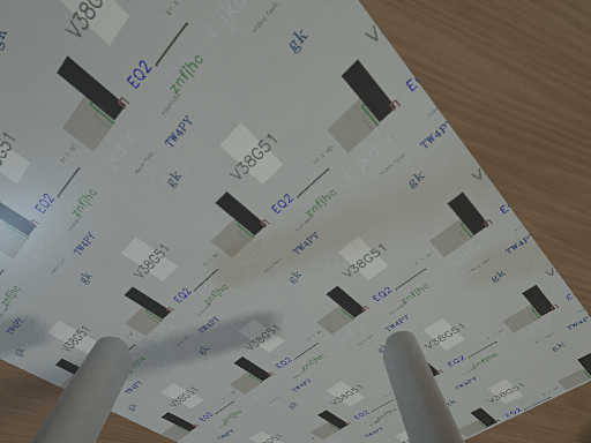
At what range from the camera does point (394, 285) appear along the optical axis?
0.136 metres

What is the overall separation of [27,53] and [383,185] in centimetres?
11.7

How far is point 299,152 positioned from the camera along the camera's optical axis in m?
0.109

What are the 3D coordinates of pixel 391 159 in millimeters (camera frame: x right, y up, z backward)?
(33, 21, -111)

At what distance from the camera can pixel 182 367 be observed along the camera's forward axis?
6.18 inches

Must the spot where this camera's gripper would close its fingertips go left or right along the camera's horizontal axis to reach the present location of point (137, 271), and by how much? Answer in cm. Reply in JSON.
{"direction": "left", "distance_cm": 5.1}

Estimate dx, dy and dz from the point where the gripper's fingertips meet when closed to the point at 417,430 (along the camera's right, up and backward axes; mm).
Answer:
(45, -10, 28)

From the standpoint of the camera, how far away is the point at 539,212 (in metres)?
0.122

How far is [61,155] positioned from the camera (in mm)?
107

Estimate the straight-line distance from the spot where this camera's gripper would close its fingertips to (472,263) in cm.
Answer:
9.2

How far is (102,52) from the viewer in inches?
3.69

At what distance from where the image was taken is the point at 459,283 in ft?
0.447

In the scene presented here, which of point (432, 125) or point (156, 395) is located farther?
point (156, 395)

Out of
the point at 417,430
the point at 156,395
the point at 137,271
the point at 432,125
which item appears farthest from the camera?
the point at 156,395

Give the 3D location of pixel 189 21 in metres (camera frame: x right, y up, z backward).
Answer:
(-0.030, 0.056, -0.091)

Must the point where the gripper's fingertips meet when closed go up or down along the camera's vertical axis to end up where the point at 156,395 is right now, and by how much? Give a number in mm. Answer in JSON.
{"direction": "down", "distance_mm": 44}

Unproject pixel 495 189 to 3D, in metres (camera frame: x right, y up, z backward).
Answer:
(0.073, 0.012, -0.117)

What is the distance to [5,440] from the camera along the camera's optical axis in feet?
0.598

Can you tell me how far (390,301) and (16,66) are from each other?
15.4 cm

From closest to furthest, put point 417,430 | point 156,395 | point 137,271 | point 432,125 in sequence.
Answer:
point 417,430 < point 432,125 < point 137,271 < point 156,395

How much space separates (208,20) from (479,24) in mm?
78

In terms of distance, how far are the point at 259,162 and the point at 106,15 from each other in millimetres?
58

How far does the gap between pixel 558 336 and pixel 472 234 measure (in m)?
0.079

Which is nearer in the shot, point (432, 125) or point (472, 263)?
point (432, 125)

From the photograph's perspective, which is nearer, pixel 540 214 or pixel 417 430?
pixel 417 430

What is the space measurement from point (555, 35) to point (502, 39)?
0.051 feet

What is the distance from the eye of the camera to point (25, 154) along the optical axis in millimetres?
107
